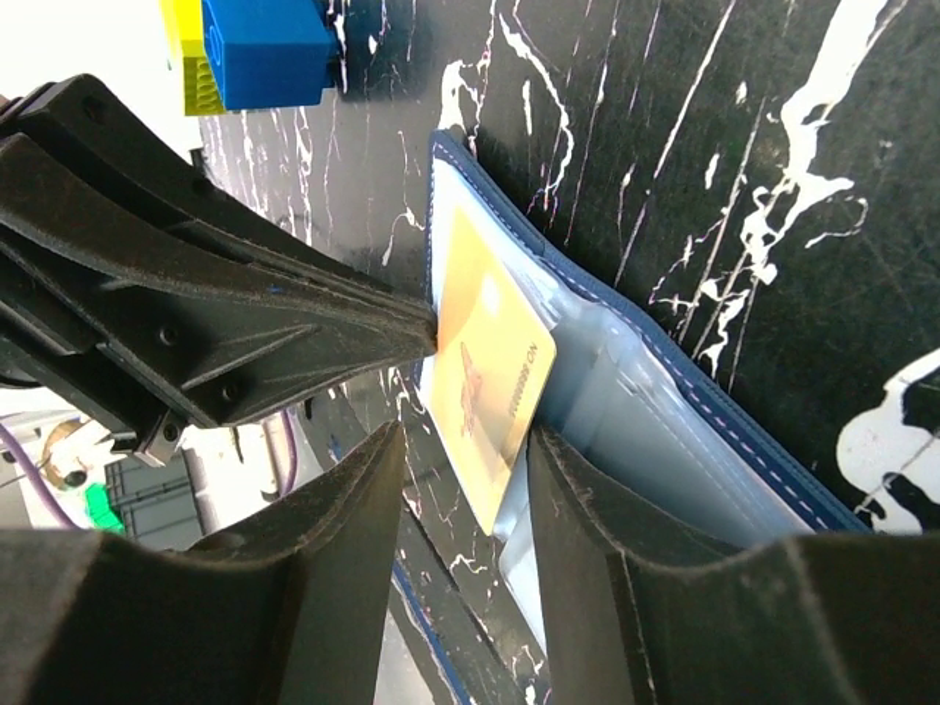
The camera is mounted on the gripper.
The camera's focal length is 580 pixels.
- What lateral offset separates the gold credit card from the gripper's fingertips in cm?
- 0.8 cm to the right
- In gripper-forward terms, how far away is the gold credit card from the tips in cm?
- 1.5 cm
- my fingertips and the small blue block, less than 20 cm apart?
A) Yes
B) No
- A) Yes
